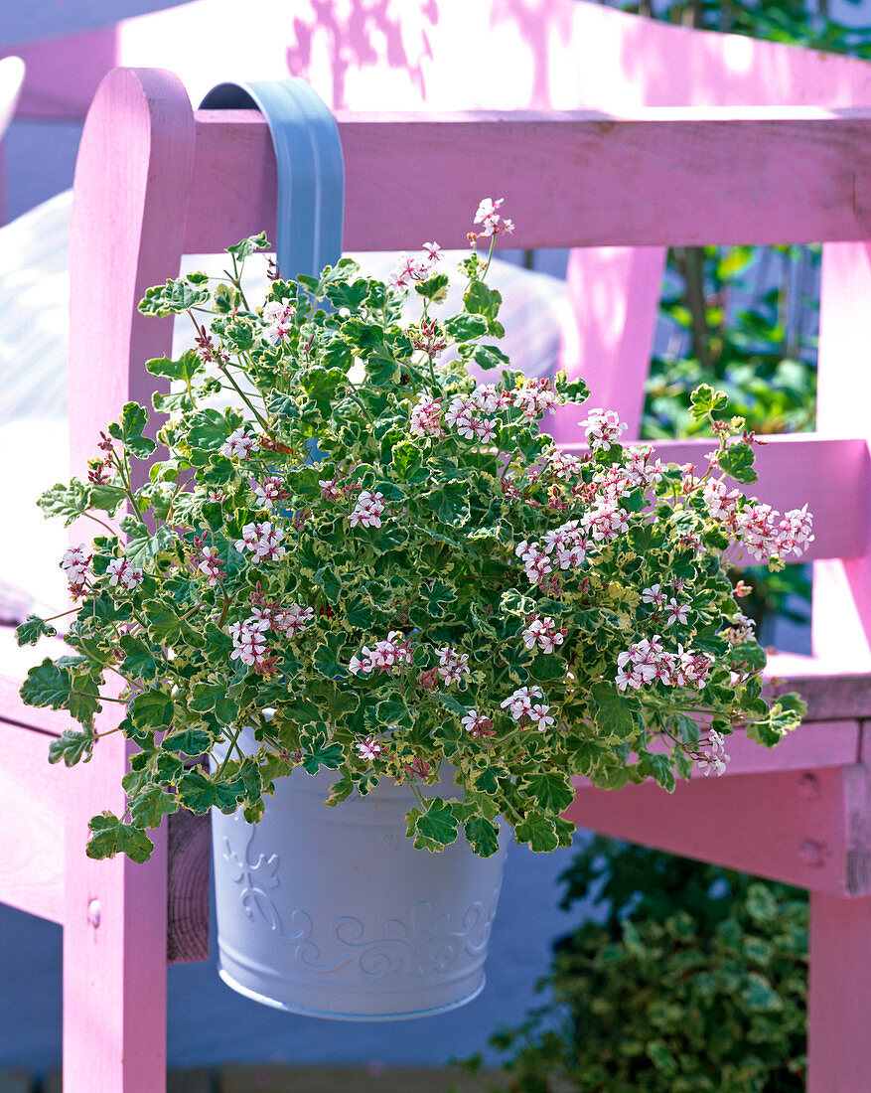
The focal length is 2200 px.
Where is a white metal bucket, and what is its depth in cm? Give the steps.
Position in the image: (350, 906)
Edges: (215, 864), (486, 948)
Size in pixels = √((486 - 215)² + (948 - 864)²) = 284 px
Real size ≈ 17.1 cm
Distance = focal length × real size / size in pixels = 2200 × 17.1 / 284 = 132.5 cm
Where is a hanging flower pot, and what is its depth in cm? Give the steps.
Position in the image: (392, 619)
Edges: (307, 1006), (485, 206)
Size in pixels = √((485 - 307)² + (1006 - 206)²) = 820 px
Real size ≈ 45.6 cm
Distance = focal length × real size / size in pixels = 2200 × 45.6 / 820 = 122.3 cm
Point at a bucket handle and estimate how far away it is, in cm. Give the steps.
Position in the image: (296, 167)
Edges: (272, 79), (323, 268)
Size in pixels = √((323 - 272)² + (268 - 79)²) = 196 px
Real size ≈ 11.8 cm
Distance = focal length × real size / size in pixels = 2200 × 11.8 / 196 = 132.4 cm
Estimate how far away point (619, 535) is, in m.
1.21
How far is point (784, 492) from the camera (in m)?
1.58
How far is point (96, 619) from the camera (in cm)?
120.4
